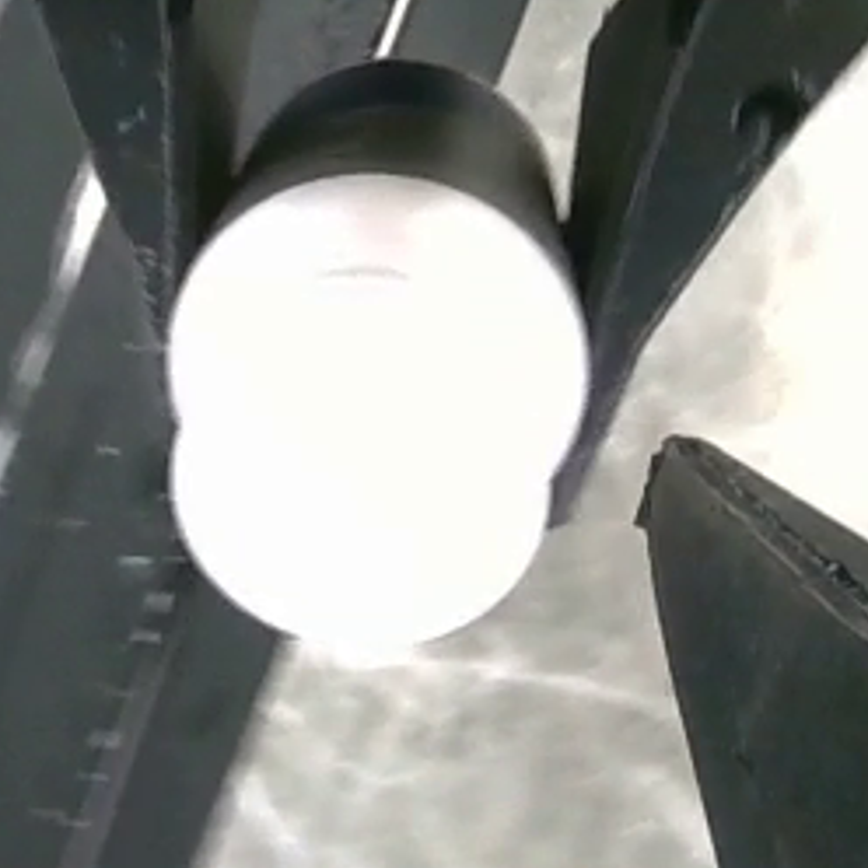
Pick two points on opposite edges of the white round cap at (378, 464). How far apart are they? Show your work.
True size ≈ 5.3 cm
Edges: (378, 176), (378, 652)
Size in the image = 652 − 176 = 476 px
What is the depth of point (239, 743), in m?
0.391
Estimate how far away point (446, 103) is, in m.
0.188
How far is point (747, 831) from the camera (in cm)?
11.6
